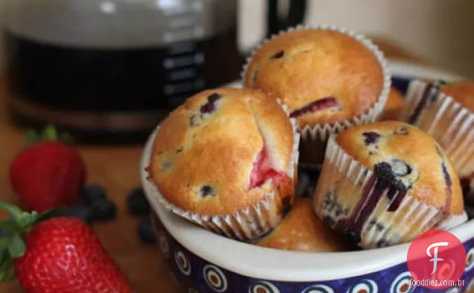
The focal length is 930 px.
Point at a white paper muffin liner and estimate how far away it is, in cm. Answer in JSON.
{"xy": [239, 218], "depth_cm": 40.2}
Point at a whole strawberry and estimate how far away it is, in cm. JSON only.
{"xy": [47, 173], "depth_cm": 51.4}
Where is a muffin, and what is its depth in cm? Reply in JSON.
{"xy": [227, 161], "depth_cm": 39.9}
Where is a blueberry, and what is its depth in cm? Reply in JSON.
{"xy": [79, 213], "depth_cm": 49.7}
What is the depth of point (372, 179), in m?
0.398
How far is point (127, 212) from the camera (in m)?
0.526
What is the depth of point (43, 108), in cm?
58.6
